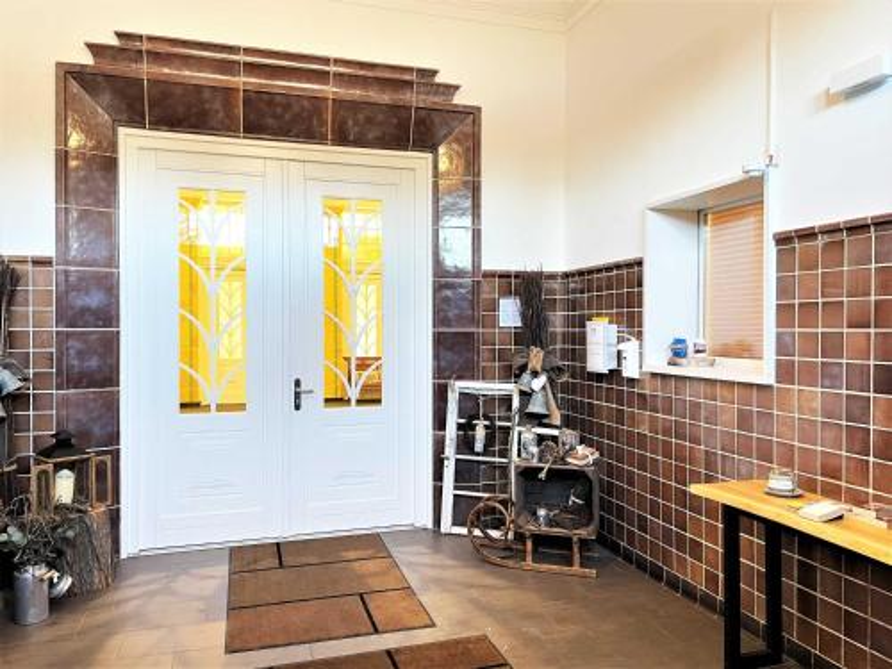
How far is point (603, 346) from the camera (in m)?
3.664
